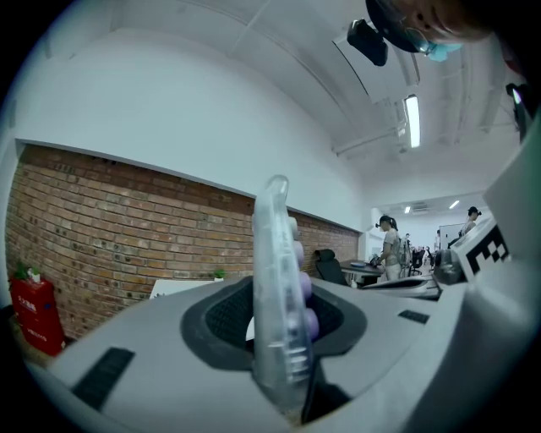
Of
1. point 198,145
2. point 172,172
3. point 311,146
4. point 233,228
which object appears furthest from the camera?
point 311,146

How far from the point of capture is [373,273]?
1.398 m

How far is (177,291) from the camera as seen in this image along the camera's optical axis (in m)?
0.551

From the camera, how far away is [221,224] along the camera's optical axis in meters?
0.914

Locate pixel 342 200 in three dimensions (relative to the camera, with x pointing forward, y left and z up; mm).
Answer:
(2046, -1260, 276)

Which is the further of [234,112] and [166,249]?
[234,112]

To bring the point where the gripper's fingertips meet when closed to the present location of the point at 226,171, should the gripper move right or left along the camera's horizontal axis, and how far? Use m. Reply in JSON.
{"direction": "left", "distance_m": 0.308}

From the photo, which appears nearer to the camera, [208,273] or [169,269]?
[169,269]

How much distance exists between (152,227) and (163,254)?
0.617 feet

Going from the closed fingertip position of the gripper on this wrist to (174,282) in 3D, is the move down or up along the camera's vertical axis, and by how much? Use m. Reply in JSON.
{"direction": "down", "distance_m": 0.367}

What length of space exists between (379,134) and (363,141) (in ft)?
0.924

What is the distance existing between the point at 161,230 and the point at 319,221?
1771 millimetres

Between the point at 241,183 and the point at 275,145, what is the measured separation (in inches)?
22.61

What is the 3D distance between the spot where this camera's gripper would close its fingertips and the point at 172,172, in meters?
0.852

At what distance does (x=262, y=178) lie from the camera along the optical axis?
1010 millimetres

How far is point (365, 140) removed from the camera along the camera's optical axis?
1579 mm

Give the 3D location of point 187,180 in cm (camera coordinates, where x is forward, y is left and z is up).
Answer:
(78.0, 58.0, 24.6)

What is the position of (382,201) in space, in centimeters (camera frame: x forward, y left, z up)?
(268.6, -291.1, 36.7)

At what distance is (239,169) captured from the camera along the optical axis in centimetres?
88.9

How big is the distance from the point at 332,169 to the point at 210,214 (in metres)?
1.942

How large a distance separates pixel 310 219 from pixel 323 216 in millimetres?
166

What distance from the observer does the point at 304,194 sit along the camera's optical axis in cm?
134.9

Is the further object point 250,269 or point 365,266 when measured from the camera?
point 365,266

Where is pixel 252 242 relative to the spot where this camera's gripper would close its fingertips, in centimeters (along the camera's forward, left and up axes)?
(94.9, 16.3, -17.2)

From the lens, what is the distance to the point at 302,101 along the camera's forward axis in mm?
1486

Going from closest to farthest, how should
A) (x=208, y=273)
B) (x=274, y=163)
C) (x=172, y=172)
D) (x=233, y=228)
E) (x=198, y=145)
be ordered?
(x=172, y=172) < (x=198, y=145) < (x=208, y=273) < (x=233, y=228) < (x=274, y=163)

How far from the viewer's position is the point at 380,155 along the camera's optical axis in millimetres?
2323
